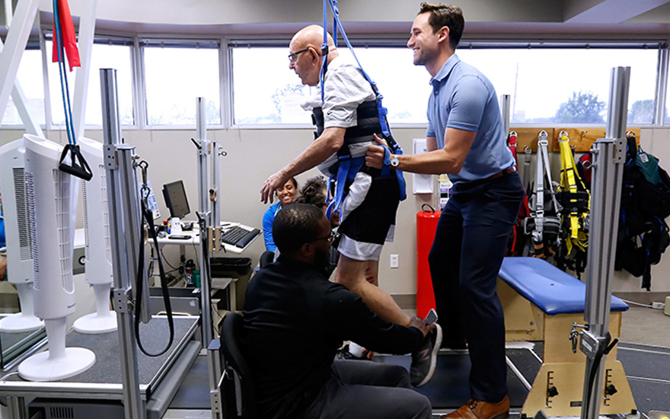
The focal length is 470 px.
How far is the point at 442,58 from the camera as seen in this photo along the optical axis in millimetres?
2094

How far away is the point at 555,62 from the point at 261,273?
4.03m

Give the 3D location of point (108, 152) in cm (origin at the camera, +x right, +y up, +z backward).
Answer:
(-81, 20, -168)

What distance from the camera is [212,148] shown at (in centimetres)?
291

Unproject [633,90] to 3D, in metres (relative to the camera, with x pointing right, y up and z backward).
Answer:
(2.87, 1.14, -4.52)

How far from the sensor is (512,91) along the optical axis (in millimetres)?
4457

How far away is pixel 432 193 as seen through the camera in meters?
4.31

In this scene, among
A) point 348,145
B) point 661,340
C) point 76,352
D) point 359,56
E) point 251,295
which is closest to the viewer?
point 251,295

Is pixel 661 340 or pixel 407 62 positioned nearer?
pixel 661 340

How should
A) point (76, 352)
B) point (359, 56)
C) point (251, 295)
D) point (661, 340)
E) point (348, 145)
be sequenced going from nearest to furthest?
point (251, 295) → point (348, 145) → point (76, 352) → point (661, 340) → point (359, 56)

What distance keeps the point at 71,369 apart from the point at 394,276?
9.21ft

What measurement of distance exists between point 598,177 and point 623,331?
2.89 metres

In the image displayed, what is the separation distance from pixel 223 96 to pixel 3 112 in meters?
2.22

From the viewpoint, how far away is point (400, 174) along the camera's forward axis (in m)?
1.96

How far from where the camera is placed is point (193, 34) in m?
4.22

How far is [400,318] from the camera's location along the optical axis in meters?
1.92

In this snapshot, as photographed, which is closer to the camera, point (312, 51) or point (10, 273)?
point (312, 51)

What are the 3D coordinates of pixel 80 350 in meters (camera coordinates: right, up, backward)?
(-1.31, -0.73, -2.43)

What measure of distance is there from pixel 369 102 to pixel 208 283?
1.44 metres

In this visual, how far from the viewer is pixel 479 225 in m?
1.95

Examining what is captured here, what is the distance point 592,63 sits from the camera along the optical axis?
4438 mm

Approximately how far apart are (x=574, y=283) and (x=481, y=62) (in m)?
2.60

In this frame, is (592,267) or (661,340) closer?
(592,267)
